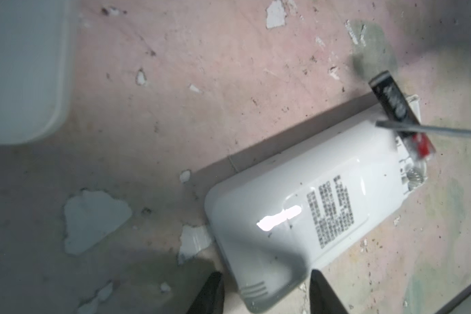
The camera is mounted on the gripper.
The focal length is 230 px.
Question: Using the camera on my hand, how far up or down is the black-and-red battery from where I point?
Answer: Jog 6.3 cm up.

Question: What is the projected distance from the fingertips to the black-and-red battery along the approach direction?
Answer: I'd say 4.7 cm.

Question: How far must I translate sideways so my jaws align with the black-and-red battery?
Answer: My estimate is 5.9 cm right.

